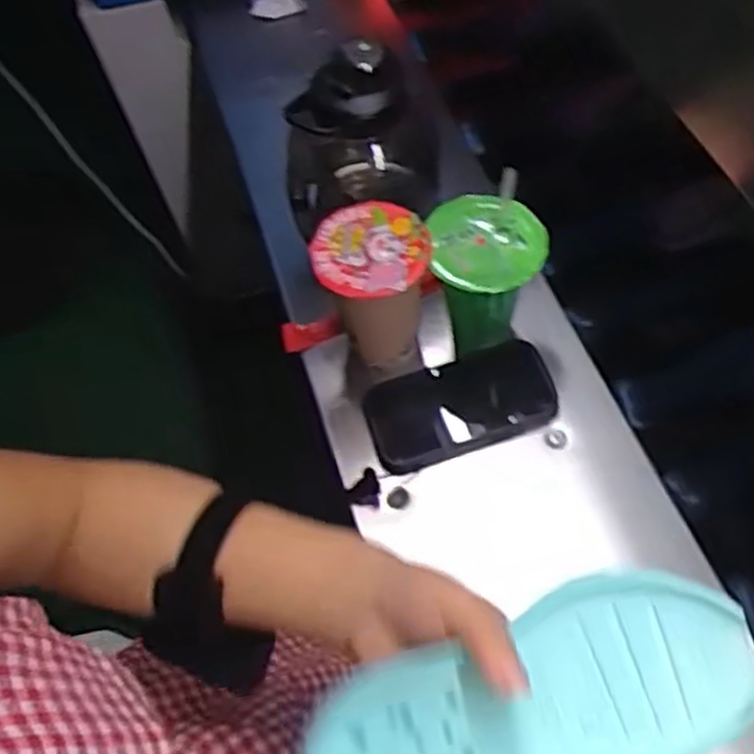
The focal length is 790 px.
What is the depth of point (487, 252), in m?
0.611
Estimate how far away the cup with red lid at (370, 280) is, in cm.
65.6
